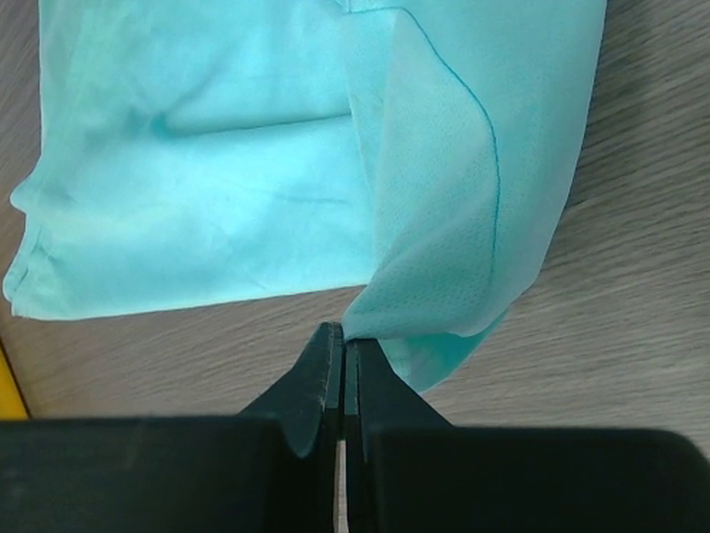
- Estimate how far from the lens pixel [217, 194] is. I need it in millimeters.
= 306
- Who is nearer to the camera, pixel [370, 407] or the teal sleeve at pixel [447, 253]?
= pixel [370, 407]
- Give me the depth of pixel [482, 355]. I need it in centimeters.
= 25.5
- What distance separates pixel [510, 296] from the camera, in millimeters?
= 174
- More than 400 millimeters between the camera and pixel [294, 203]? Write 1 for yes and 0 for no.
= 0
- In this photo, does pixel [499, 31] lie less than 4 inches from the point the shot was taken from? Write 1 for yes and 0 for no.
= 0
